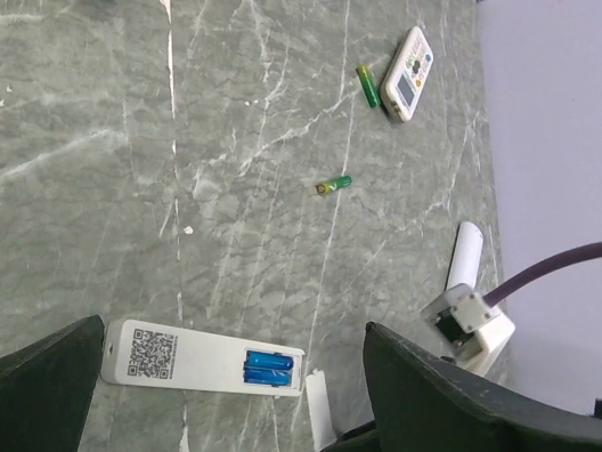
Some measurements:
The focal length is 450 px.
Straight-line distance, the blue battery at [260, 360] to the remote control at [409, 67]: 0.385 meters.
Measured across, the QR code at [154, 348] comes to 0.025 meters.
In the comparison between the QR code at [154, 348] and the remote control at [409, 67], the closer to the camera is the QR code.
